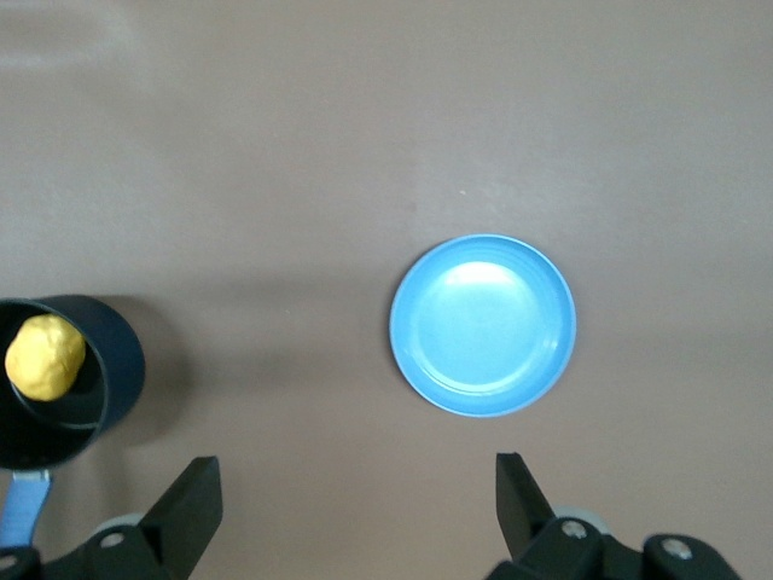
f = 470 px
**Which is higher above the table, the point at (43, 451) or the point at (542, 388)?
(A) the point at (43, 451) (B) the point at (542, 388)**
(A)

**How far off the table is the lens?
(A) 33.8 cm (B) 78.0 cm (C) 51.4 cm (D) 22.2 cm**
(C)

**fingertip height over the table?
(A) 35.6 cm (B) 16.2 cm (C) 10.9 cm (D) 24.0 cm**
(A)

